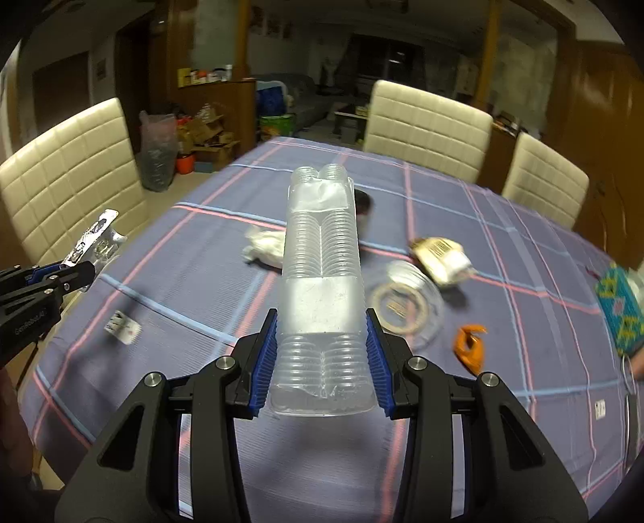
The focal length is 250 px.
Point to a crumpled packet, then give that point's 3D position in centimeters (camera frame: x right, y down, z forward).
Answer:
(440, 258), at (13.6, 0.0, 26.0)

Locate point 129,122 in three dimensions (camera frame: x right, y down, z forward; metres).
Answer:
(-2.604, -1.840, 2.203)

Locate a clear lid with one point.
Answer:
(402, 306)

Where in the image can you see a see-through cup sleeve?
(322, 278)

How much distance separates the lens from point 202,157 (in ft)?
6.705

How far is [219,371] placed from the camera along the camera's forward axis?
6.8 cm

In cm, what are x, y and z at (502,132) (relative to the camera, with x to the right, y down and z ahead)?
(139.4, -96.3, 134.5)

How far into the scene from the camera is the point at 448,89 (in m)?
3.638

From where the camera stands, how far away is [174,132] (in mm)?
1758

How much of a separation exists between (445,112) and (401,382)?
806 millimetres

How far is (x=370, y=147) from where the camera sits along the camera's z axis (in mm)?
727

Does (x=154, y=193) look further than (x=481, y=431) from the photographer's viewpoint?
Yes

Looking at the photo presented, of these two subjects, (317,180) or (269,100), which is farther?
(269,100)

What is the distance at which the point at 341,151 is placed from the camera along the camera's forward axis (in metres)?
0.561

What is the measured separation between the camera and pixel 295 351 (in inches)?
3.79

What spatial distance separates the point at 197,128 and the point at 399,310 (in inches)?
92.46

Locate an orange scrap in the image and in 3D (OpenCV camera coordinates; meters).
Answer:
[469, 346], at (0.143, 0.086, 0.199)

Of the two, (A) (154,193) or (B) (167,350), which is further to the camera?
(A) (154,193)

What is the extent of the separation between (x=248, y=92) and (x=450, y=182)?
2.081 meters

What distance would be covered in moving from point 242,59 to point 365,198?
90.27 inches

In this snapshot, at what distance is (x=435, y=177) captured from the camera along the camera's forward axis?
1.727 ft
